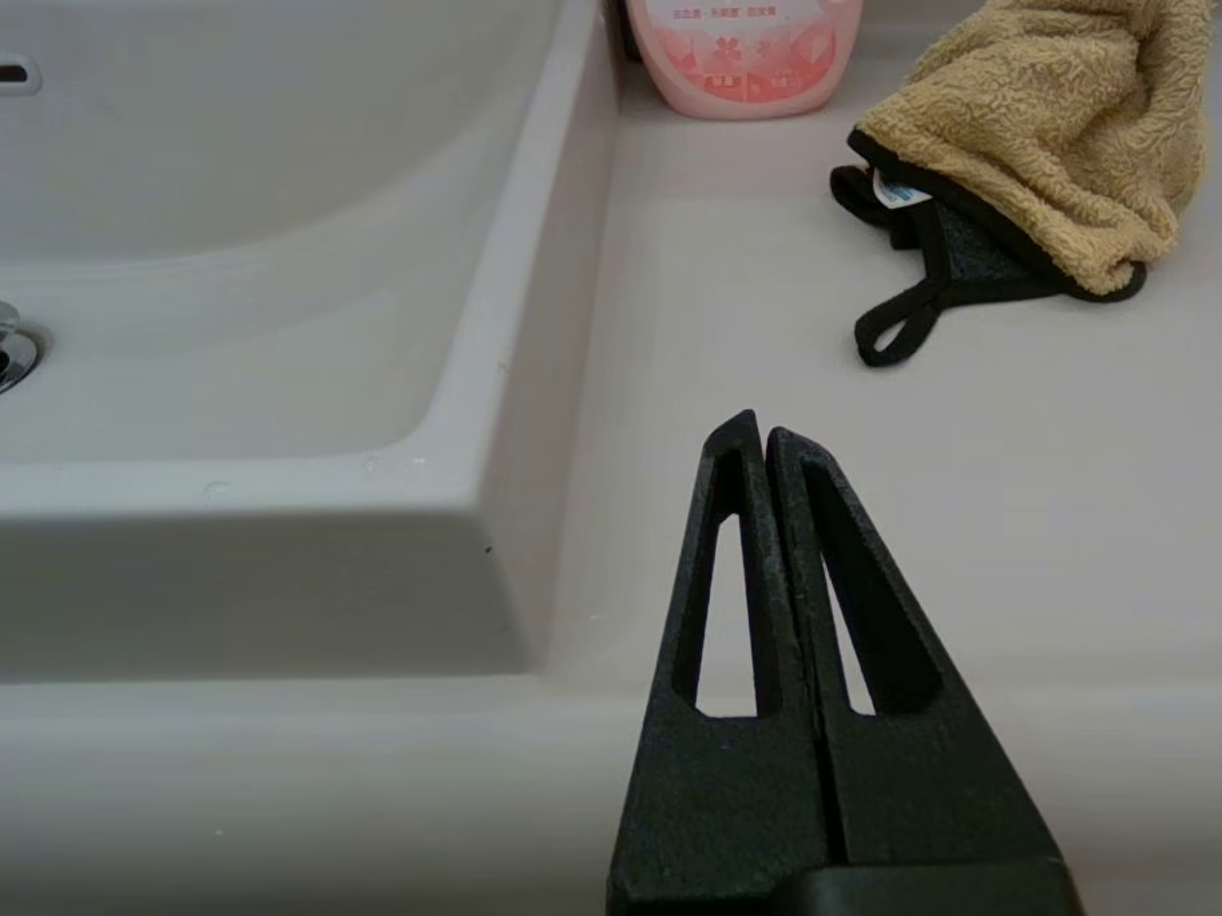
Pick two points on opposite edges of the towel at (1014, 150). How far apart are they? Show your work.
Actual size ~ 12.2 cm
Edges: (856, 150), (1205, 150)
Size in pixels = 1205 - 856 = 349 px
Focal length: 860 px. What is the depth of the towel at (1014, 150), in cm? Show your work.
Depth = focal length * actual size / size in pixels = 860 * 12.2 / 349 = 30.1 cm
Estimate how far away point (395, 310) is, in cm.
35.1
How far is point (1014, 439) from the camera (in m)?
0.265
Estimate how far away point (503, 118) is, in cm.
38.4
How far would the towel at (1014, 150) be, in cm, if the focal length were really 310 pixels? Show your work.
Depth = focal length * actual size / size in pixels = 310 * 12.2 / 349 = 10.8 cm
